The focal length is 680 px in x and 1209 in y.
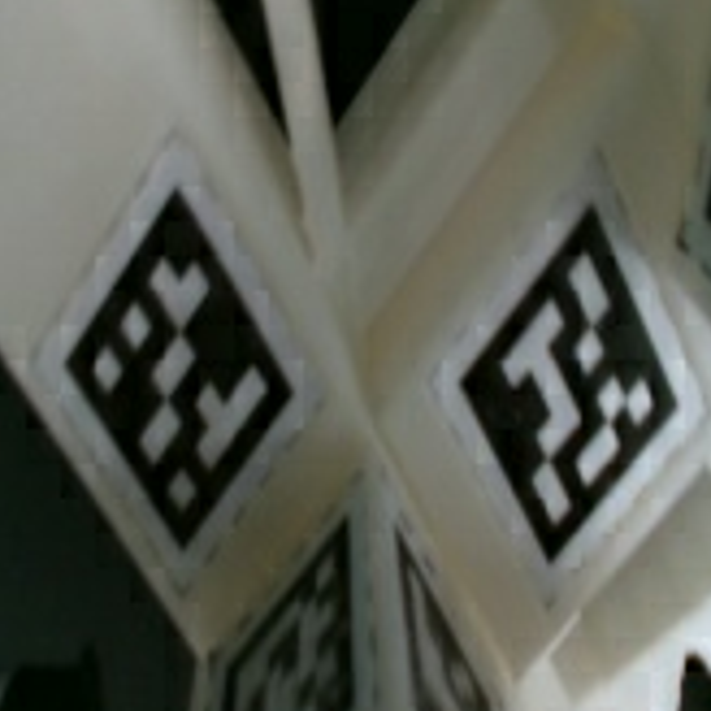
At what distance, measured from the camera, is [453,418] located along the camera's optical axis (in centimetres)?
8.6

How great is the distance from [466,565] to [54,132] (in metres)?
0.06

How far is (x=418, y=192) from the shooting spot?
88mm

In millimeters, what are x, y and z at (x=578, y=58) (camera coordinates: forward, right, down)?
(82, 26, -20)

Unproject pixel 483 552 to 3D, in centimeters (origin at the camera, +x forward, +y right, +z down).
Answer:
(9.1, 1.7, 1.5)

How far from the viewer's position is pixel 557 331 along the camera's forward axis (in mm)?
84

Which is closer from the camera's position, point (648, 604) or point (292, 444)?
point (292, 444)

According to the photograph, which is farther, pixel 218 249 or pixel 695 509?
pixel 695 509

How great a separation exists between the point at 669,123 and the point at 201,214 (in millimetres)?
54

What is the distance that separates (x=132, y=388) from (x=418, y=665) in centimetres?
4.0

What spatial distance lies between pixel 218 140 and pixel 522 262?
0.120 feet

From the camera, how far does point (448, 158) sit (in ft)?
0.29

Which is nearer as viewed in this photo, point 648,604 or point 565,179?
point 565,179

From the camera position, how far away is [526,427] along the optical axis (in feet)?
0.29

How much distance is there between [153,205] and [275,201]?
15mm

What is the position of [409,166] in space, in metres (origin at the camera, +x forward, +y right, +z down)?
(0.088, 0.007, -0.014)

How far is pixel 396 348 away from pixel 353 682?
0.03m

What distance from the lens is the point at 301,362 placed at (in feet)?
0.28

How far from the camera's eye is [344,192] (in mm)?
91

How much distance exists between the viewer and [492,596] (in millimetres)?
92

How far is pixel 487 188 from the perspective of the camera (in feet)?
0.28
